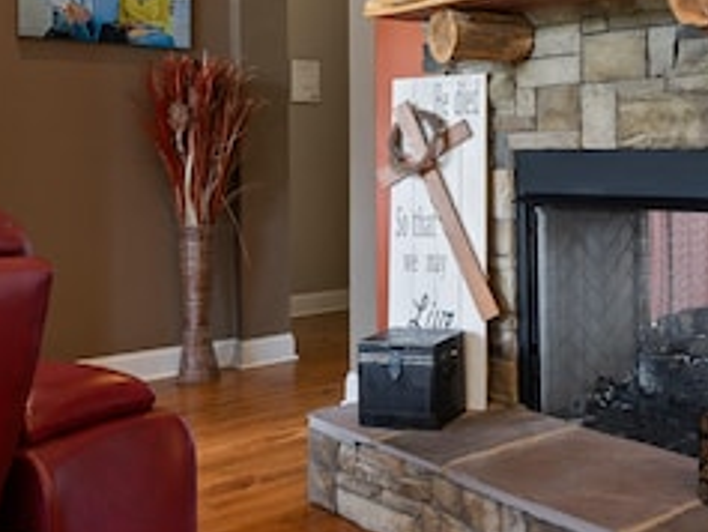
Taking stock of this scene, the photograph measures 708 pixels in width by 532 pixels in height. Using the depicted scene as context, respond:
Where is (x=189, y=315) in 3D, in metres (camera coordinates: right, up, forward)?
(-0.70, -0.20, 4.38)

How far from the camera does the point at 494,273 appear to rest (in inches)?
109

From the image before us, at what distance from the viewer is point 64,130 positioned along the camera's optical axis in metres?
4.25

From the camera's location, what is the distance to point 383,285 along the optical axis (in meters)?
3.72

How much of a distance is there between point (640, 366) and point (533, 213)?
20.4 inches

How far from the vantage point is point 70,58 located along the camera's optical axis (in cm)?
422

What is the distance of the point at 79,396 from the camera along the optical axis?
162 centimetres

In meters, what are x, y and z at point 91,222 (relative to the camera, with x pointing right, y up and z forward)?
(-1.13, 0.21, 4.36)

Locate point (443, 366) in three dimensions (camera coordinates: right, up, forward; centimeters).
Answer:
(25, -26, 259)

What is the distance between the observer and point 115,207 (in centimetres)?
441

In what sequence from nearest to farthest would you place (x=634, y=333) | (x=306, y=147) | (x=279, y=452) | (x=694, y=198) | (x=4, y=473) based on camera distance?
(x=4, y=473) < (x=694, y=198) < (x=634, y=333) < (x=279, y=452) < (x=306, y=147)

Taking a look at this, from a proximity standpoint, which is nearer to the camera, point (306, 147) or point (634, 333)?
point (634, 333)

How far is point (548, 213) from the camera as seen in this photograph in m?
2.65

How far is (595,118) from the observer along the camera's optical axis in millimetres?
2384

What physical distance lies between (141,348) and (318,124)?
2.02 m

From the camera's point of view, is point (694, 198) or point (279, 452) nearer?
point (694, 198)

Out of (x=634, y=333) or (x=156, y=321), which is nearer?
(x=634, y=333)

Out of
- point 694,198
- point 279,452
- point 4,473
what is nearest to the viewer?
point 4,473

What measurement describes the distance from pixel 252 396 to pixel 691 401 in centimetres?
211

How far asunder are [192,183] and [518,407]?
2103mm

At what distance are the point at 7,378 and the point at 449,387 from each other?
1497 mm

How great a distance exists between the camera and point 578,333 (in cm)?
271

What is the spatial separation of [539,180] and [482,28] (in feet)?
1.48
